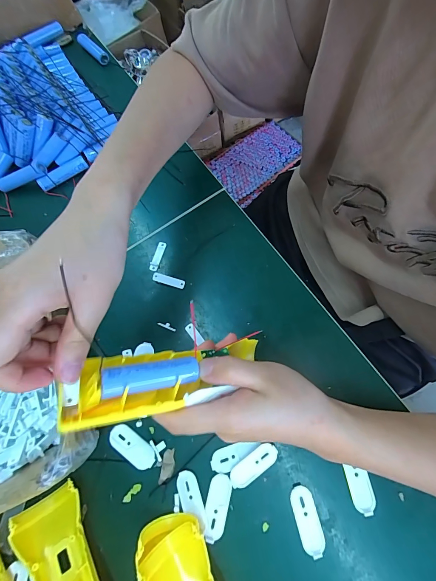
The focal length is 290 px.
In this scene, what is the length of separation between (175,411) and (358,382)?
19.3cm

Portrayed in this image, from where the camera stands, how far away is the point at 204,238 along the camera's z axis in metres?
0.358

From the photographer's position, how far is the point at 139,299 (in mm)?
341

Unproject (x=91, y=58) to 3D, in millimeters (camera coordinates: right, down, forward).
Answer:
(-196, -365, 416)

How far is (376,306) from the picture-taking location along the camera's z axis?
0.372 meters

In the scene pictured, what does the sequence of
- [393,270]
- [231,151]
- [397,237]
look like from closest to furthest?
1. [397,237]
2. [393,270]
3. [231,151]

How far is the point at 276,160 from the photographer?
1112mm

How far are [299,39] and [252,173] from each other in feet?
3.225

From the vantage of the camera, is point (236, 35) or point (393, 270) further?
point (393, 270)

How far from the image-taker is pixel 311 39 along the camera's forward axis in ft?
0.585

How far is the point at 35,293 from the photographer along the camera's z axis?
16.6cm

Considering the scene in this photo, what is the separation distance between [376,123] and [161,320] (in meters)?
0.275

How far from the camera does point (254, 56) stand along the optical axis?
0.685 ft

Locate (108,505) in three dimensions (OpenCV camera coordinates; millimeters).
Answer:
(-98, 191, 305)

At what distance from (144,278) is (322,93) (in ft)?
0.848

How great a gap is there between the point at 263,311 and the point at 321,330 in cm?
6.6

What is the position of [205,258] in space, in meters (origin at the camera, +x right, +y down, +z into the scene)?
(-0.014, -0.043, 0.353)

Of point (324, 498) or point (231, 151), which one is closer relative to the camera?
point (324, 498)

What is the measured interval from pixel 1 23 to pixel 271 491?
2.298 feet

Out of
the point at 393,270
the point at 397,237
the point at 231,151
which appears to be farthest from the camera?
the point at 231,151

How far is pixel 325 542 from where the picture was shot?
0.946 feet

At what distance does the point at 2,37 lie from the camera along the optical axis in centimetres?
41.4

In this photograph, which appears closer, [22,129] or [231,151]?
[22,129]
